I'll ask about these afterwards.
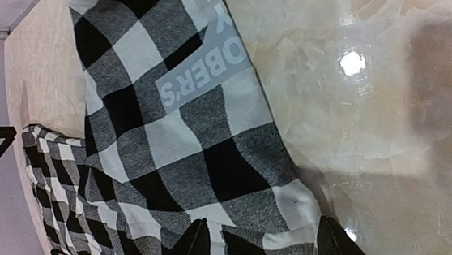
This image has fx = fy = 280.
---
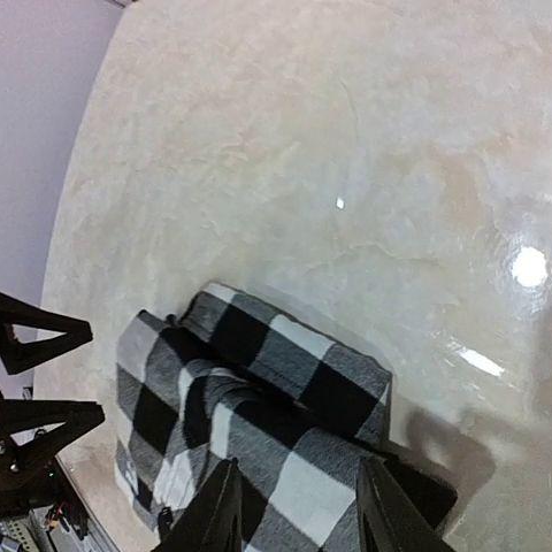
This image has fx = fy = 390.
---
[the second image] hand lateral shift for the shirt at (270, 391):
Left: 1.4 cm
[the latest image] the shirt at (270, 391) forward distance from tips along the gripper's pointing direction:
10.8 cm
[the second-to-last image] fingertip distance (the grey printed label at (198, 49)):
11.6 cm
